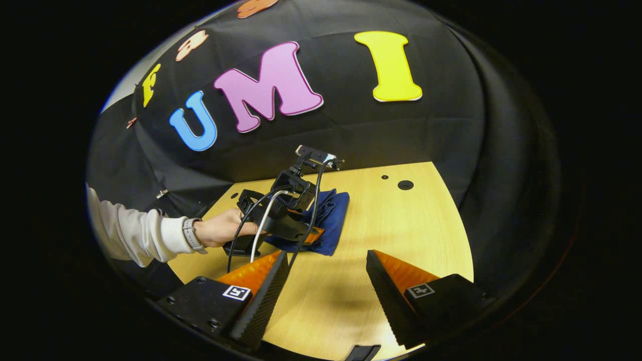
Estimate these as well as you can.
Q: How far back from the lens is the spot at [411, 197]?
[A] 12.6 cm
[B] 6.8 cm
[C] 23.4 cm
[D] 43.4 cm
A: [D]
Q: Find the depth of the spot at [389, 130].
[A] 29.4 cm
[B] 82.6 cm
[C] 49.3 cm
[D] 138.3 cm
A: [C]
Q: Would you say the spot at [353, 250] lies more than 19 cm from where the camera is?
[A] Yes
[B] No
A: [A]
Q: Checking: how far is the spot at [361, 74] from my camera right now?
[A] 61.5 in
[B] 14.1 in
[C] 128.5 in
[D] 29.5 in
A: [B]
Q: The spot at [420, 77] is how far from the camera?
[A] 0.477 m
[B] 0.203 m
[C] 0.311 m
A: [C]
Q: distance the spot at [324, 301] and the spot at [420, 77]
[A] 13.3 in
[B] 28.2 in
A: [B]
